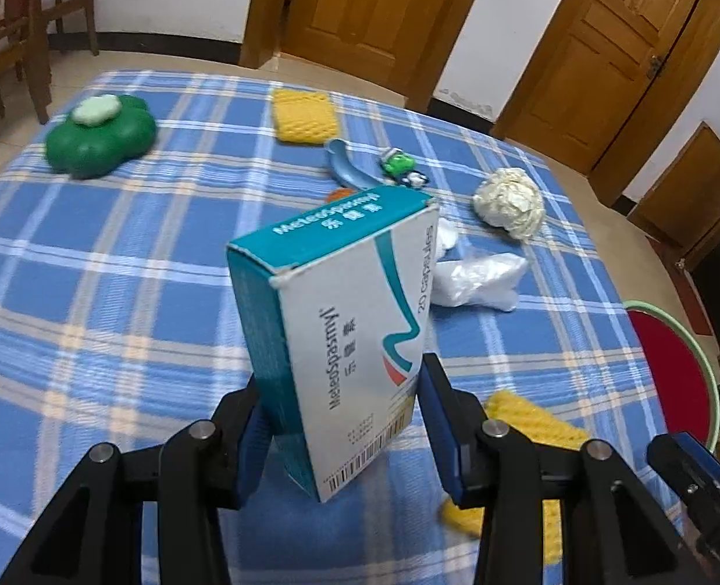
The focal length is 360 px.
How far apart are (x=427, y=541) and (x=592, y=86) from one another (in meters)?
2.24

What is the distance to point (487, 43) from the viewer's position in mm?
1250

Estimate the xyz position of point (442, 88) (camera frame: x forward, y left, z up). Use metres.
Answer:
(1.475, -0.399, 0.968)

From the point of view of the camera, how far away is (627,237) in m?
1.67

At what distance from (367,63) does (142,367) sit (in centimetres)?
194.3

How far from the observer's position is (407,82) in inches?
64.75

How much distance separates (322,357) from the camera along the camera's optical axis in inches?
2.93

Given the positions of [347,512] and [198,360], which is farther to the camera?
[198,360]

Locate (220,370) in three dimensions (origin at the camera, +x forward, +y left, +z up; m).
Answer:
(0.154, 0.064, -0.037)

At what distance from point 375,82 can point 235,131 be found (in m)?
1.77

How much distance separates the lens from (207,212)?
0.668 ft

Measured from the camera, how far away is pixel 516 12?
1091mm

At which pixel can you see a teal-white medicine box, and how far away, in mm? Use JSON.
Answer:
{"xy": [340, 327], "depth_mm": 75}

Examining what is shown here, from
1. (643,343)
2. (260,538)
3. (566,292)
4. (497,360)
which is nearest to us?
(260,538)

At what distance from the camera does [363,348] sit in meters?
0.08

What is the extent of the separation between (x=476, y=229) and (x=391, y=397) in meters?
0.20

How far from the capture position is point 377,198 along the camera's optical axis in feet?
0.28

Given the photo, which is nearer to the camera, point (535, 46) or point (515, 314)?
point (515, 314)

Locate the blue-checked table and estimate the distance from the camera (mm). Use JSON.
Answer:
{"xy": [67, 292], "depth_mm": 145}
